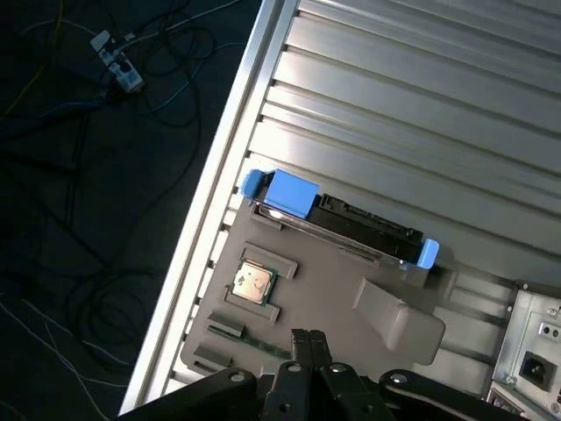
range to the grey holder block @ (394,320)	21 centimeters
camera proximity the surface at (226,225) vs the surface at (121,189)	the surface at (226,225)
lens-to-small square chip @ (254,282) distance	33 centimeters
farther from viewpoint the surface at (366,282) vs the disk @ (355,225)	the surface at (366,282)
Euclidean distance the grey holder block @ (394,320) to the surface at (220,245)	20 centimeters
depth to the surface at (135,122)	119 centimeters
